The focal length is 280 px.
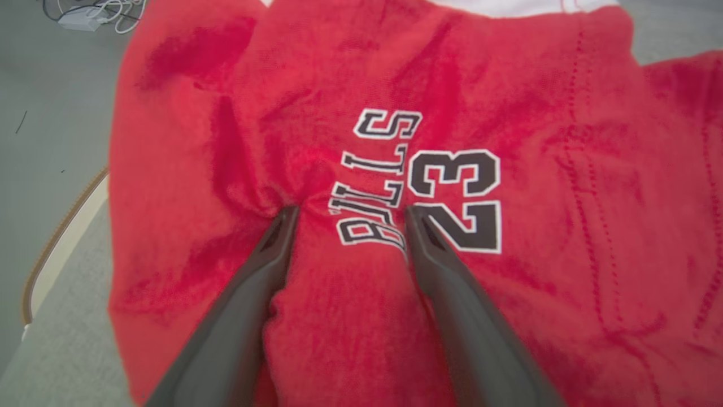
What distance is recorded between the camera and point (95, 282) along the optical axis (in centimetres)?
13.5

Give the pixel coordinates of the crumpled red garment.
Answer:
(554, 113)
